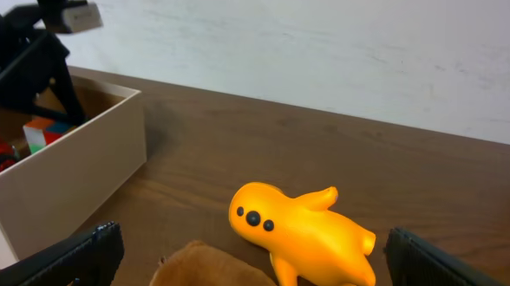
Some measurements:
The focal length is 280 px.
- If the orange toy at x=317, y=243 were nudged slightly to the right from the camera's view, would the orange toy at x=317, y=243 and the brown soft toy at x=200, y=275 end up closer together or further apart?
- further apart
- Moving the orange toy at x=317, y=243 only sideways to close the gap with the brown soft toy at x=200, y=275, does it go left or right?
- left
